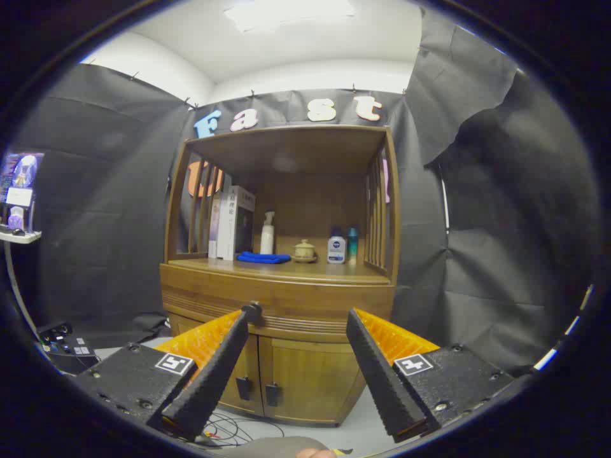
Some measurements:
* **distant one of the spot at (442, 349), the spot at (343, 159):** the spot at (343, 159)
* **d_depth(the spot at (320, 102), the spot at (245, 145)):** 0.64 metres
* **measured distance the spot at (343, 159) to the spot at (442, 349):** 0.63 metres
